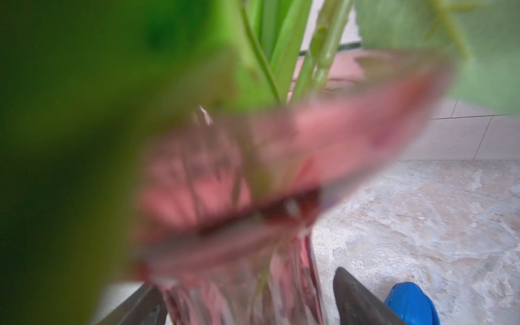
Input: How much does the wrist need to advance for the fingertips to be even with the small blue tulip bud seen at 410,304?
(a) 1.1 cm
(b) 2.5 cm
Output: (b)
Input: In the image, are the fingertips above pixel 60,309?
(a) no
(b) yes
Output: (b)
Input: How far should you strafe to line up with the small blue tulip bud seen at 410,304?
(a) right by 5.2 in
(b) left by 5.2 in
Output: (a)
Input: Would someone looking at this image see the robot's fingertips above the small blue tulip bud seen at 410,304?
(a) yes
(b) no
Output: (a)
